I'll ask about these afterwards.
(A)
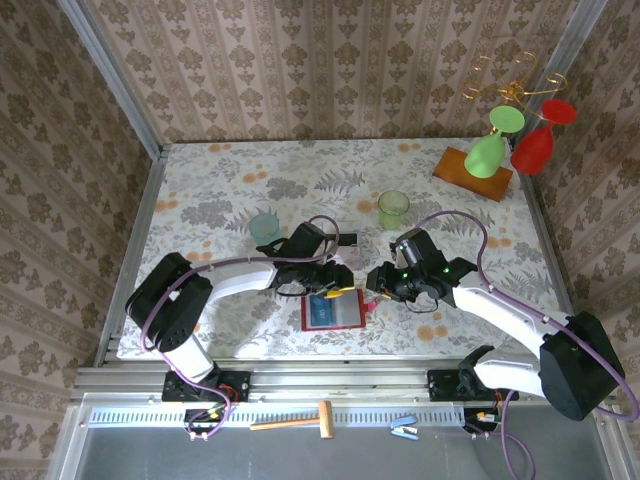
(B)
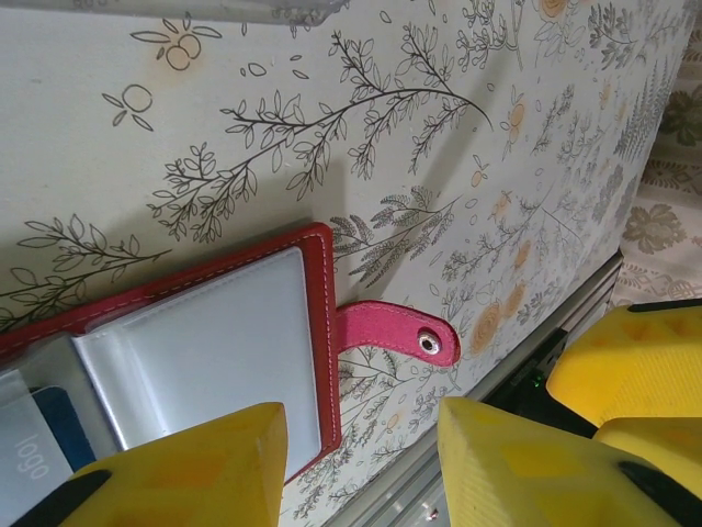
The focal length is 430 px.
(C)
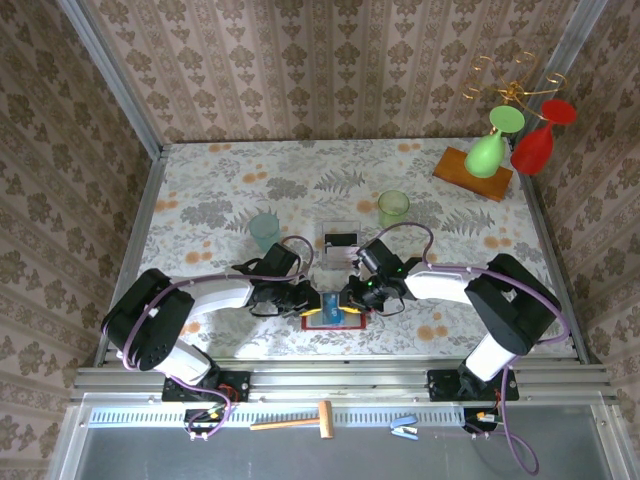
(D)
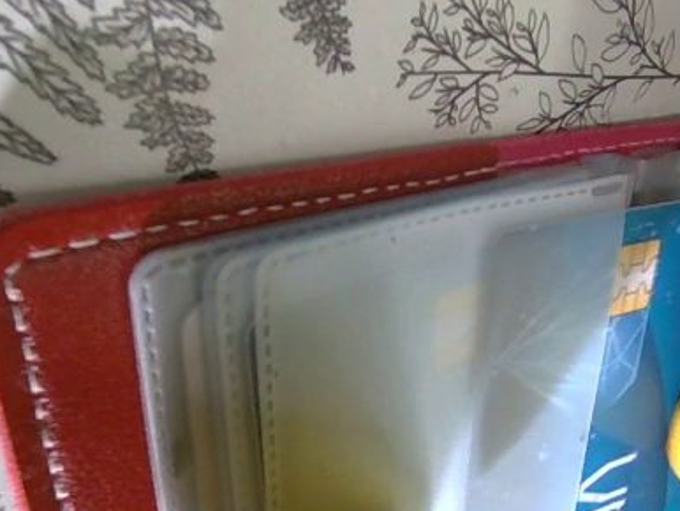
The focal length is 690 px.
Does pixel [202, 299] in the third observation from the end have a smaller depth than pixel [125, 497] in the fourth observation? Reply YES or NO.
NO
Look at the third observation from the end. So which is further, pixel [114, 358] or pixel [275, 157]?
pixel [275, 157]
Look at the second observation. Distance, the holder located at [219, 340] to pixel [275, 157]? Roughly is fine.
5 centimeters
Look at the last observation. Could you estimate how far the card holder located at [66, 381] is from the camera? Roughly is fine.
6 centimeters
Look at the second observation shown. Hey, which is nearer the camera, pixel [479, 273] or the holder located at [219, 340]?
the holder located at [219, 340]
